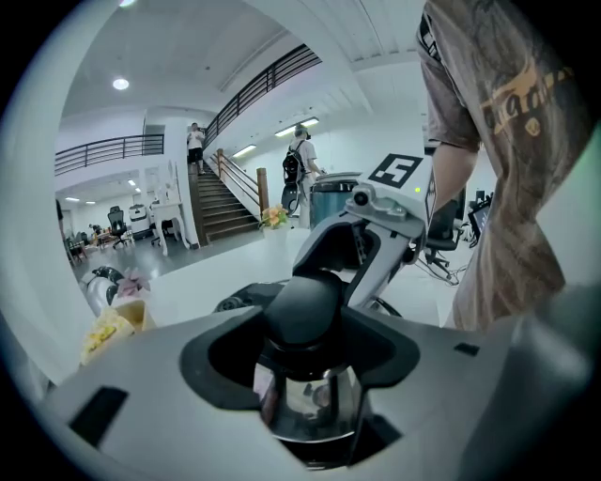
Checking: how far is the staircase seen at <221, 211> from my camera right now? Measure in m. Number only. 2.82
The spot at <196, 287> from the staircase seen at <221, 211>, distance? Measure in m. Number only. 3.01
The spot at <317, 291> and the spot at <208, 218>: which of them is farther from the lens? spot at <208, 218>
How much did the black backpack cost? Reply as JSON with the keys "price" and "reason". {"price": null, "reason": "The photo doesn't show what the backpack cost."}
I want to know how far the spot at <353, 217> is from the camera. Measure in m. Number only. 0.18
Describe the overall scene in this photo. A fisheye camera looks out over gripper hardware into a bright, white-walled indoor space with stairs and a railed upper level. One person stands close by on the right, while others are farther back, one of them wearing a backpack. Office chairs and desks can be seen in the background.
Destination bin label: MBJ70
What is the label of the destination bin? The destination bin is labelled MBJ70.
